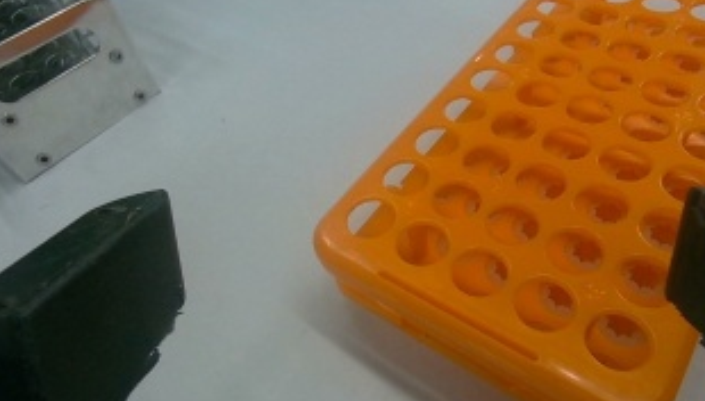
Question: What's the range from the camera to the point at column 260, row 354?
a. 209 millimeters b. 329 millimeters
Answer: a

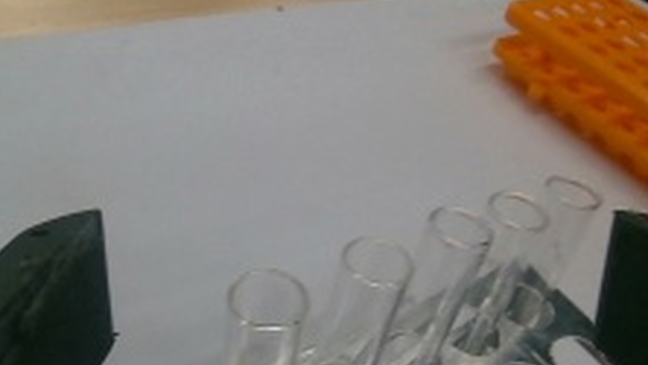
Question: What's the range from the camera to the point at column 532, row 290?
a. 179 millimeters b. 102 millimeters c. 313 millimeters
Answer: a

